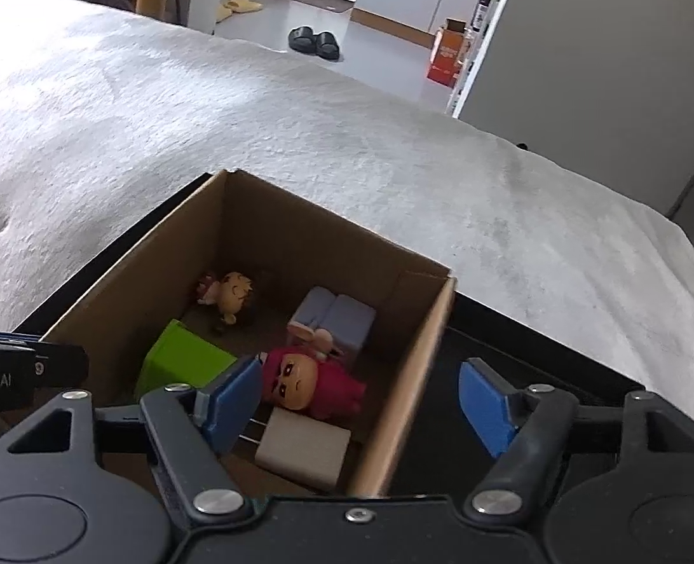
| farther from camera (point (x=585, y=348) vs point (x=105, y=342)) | point (x=585, y=348) |
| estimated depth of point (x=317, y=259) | 291mm |
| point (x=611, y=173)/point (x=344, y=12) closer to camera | point (x=611, y=173) |
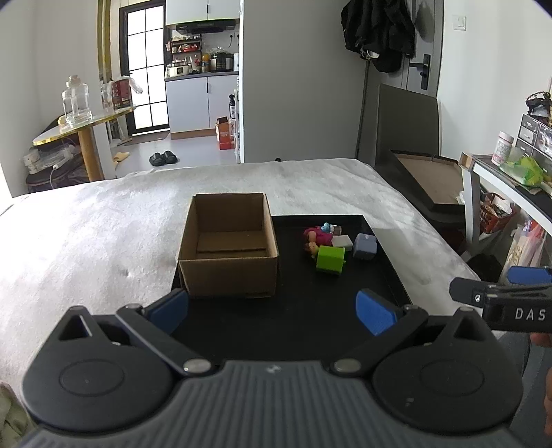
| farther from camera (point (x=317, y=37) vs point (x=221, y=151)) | point (x=221, y=151) |
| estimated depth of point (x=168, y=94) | 2494mm |
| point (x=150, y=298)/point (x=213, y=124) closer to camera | point (x=150, y=298) |
